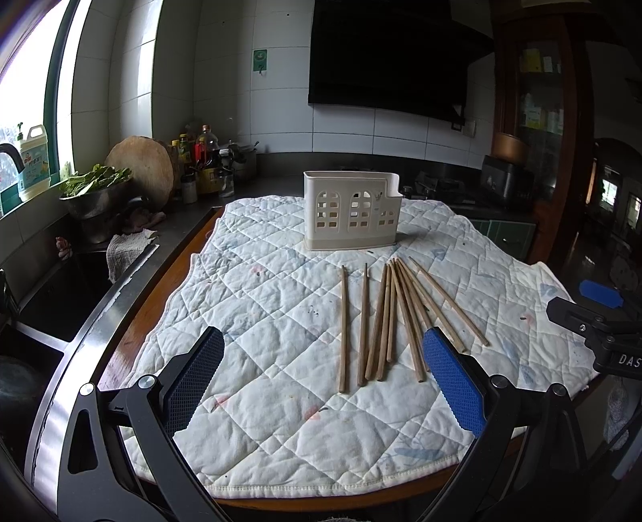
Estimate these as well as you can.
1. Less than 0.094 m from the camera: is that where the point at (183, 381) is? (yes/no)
Yes
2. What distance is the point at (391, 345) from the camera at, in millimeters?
268 mm
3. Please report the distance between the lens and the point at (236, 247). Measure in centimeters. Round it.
48 cm
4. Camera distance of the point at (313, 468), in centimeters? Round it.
15 cm
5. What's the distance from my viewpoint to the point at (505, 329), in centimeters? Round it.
28 cm
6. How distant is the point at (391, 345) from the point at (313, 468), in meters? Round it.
0.16 m
